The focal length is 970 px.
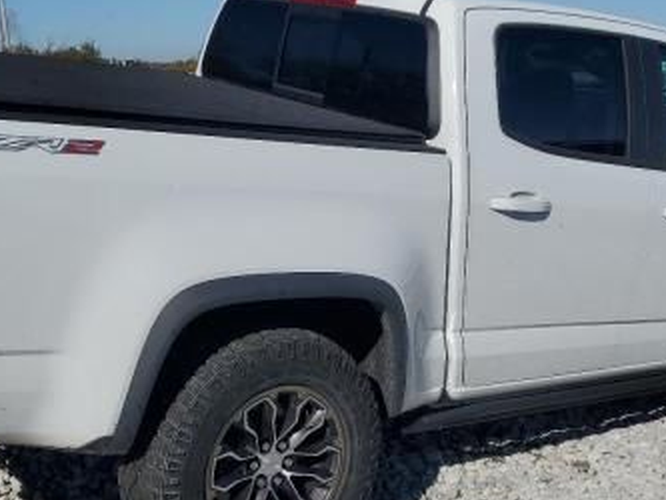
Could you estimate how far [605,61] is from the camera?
3.89 meters

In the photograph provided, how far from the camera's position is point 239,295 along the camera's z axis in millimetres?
2779

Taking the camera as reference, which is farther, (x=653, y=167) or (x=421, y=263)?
(x=653, y=167)

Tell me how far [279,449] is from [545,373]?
1213 millimetres

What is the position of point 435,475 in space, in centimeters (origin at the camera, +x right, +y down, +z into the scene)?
(43, 96, 410)

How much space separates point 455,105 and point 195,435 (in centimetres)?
142

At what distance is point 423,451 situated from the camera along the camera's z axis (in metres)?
4.33

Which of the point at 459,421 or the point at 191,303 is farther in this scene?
the point at 459,421

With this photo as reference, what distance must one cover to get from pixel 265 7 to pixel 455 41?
4.24 ft

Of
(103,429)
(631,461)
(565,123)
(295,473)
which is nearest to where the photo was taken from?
(103,429)

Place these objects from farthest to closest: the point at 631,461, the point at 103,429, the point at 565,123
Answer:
the point at 631,461
the point at 565,123
the point at 103,429

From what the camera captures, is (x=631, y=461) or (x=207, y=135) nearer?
(x=207, y=135)

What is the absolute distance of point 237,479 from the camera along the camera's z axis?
3004mm

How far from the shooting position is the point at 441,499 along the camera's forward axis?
390cm

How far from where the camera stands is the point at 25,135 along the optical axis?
93.8 inches

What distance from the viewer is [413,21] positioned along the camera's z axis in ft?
11.6

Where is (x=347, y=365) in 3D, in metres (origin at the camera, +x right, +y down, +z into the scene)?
(0.04, 0.37, 3.11)

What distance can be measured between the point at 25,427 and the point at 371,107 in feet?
5.83

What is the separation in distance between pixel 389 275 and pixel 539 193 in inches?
29.3

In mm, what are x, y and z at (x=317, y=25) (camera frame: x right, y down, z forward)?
(-68, -926, 4036)

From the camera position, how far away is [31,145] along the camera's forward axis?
2.39 meters

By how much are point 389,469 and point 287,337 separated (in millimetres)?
1366

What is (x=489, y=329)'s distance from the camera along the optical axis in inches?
138
